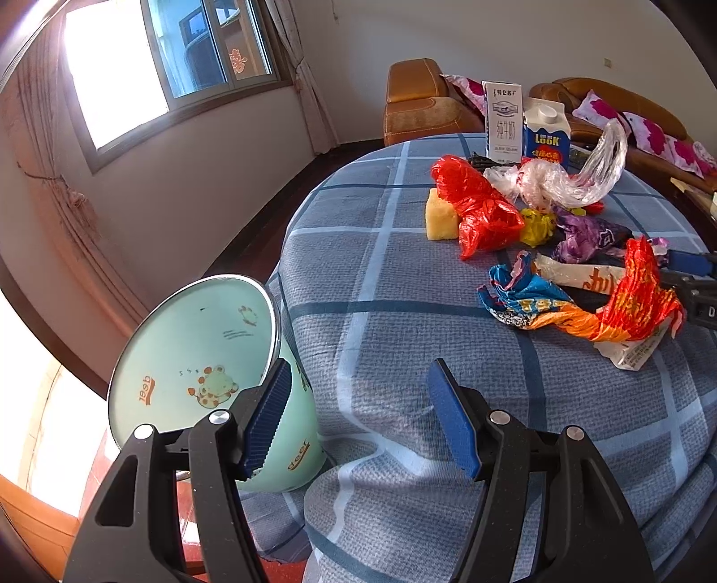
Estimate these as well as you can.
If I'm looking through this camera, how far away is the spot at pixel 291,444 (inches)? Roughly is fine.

Approx. 9 inches

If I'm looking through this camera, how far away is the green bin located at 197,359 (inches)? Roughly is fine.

Approx. 13 inches

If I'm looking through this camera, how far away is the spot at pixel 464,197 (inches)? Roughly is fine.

Approx. 8 inches

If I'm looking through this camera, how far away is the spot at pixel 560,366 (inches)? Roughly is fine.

Approx. 5 inches

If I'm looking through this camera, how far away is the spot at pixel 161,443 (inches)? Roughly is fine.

Approx. 2 inches

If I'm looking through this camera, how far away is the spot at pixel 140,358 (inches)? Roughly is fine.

Approx. 10 inches

